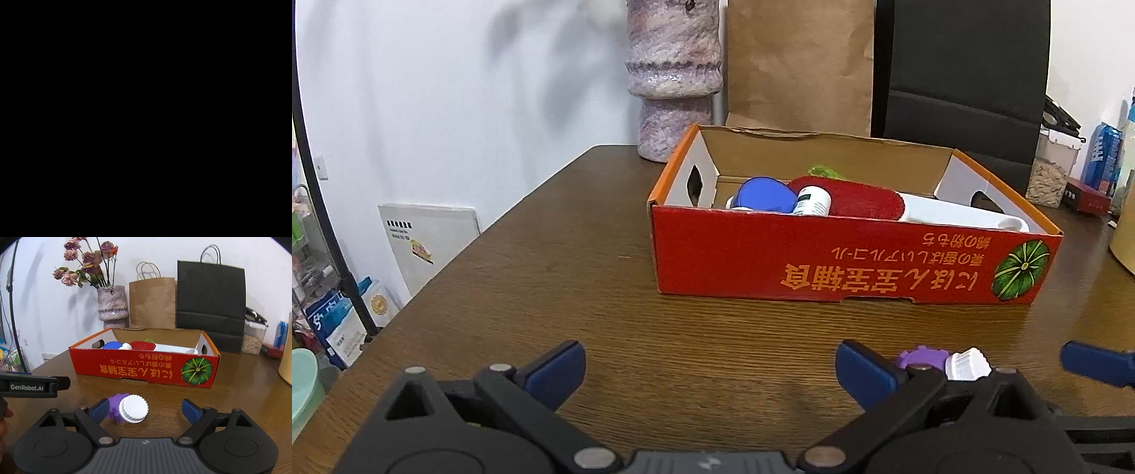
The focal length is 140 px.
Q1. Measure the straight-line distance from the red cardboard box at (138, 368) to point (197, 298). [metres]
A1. Approx. 0.332 m

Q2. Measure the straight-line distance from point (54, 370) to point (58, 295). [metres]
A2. Approx. 0.687 m

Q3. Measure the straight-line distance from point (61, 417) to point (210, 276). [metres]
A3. Approx. 0.516 m

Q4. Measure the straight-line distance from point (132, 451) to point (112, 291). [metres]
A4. Approx. 0.544 m

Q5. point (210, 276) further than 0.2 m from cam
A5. Yes

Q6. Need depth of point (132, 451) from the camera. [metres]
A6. Approx. 0.049 m

